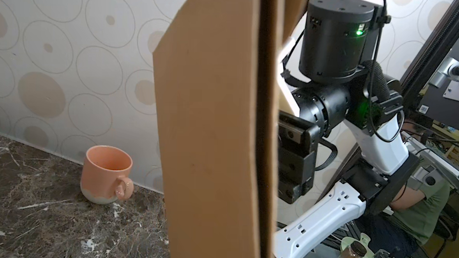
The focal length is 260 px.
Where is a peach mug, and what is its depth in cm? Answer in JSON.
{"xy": [107, 186], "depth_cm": 54.5}
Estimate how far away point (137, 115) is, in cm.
66.9
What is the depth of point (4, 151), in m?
0.565
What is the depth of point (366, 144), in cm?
39.6
